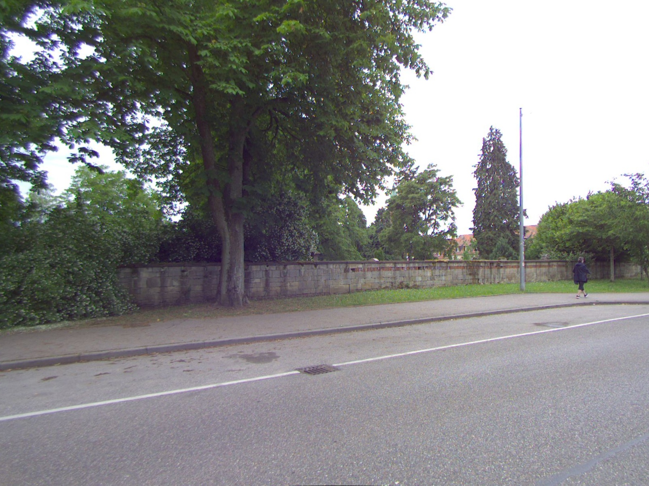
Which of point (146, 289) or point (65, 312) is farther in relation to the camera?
point (146, 289)

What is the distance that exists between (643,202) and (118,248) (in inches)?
982

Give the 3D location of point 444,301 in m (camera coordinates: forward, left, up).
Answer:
(13.30, -4.04, -1.91)

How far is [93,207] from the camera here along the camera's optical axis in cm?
5180

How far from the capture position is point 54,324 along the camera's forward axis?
9.15m

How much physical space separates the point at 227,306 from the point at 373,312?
4.37 meters

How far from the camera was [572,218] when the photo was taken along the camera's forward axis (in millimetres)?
24800

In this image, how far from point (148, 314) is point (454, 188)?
5345 cm

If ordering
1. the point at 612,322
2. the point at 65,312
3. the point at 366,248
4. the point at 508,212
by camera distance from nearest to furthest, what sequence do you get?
1. the point at 612,322
2. the point at 65,312
3. the point at 508,212
4. the point at 366,248

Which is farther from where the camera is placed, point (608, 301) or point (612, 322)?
point (608, 301)

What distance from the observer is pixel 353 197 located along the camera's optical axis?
13321 mm

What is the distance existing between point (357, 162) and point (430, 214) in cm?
4976

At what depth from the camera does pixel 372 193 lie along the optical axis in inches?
503

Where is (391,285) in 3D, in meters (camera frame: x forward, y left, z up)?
(17.99, -3.04, -1.86)

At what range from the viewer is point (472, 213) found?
183 ft

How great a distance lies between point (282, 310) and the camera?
11.3 m

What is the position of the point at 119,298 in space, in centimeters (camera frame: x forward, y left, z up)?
(1178, 593, -154)

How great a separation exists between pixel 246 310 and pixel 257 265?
11.9 feet

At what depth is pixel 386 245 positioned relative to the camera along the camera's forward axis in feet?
193

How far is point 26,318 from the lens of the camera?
9298 millimetres

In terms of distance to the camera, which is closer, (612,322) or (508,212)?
(612,322)

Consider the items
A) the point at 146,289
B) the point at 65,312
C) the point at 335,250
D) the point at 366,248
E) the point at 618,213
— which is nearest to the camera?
the point at 65,312

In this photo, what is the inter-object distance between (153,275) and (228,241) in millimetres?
2860
